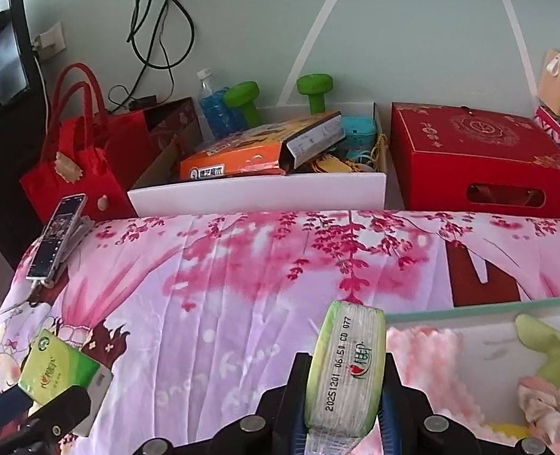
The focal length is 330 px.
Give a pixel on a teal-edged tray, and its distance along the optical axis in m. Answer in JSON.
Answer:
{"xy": [492, 354], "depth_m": 0.229}

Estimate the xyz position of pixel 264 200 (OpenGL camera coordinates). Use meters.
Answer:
(-0.022, 0.039, -0.465)

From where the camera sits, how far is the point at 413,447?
61 millimetres

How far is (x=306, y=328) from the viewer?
0.296 m

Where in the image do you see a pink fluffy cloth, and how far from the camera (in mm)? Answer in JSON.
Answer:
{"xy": [418, 343], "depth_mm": 190}

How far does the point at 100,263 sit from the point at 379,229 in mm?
396

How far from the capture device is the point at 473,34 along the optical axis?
1.622ft

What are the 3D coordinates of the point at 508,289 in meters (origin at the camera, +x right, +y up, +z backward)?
(0.242, -0.060, -0.278)

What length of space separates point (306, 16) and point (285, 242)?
1.581 feet

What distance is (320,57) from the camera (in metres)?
0.609

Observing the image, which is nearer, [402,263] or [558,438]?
[558,438]

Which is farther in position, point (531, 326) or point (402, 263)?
point (402, 263)

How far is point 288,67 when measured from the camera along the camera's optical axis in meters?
0.636

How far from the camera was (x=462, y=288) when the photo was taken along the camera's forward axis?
11.59 inches

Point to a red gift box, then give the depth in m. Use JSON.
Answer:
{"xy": [482, 164], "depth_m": 0.420}

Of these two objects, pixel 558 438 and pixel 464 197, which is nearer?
pixel 558 438

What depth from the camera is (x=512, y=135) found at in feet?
1.562

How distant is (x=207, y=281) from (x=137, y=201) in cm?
24.3

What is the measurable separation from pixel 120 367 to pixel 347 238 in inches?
11.73

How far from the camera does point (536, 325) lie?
0.213m
